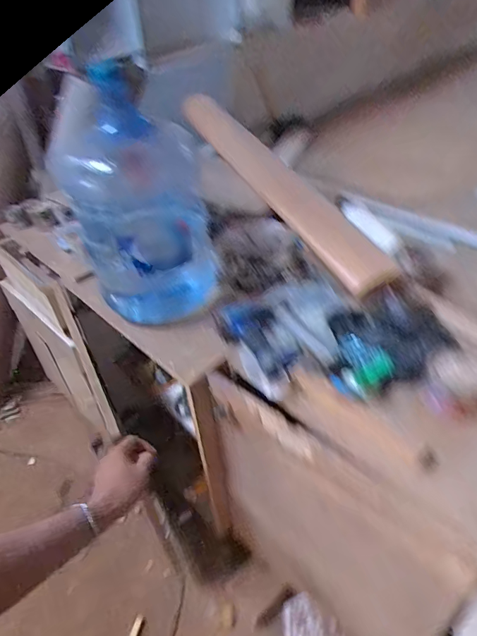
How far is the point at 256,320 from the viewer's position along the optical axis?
96.1 cm

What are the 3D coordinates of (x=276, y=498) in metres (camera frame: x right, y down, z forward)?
(0.099, 0.474, 1.174)

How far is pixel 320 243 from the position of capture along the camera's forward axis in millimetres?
1365

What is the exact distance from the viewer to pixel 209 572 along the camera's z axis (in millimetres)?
1426

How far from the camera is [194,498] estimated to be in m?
1.533

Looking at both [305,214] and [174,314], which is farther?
[305,214]

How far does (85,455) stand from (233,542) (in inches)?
31.45

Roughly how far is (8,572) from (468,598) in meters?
0.625

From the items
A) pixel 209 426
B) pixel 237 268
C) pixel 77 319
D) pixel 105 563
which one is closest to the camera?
pixel 209 426

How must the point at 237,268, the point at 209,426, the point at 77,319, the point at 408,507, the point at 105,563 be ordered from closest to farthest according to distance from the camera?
the point at 408,507 → the point at 209,426 → the point at 237,268 → the point at 77,319 → the point at 105,563

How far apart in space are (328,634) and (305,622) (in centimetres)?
6.7

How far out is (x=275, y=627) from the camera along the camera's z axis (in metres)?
1.306

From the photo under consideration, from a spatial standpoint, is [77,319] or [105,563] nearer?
[77,319]

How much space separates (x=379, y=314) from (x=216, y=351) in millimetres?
363

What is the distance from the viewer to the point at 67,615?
1386 millimetres

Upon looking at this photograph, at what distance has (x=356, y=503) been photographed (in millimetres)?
756

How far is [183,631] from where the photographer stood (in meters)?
1.341

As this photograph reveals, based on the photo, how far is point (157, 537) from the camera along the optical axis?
152.5cm

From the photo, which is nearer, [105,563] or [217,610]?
[217,610]

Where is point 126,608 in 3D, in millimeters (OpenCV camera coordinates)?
(-349, 908, 1400)

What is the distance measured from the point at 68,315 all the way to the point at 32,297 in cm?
27.4

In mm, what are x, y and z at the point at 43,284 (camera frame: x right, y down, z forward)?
(-619, -106, 1424)

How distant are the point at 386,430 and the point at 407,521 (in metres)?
0.142
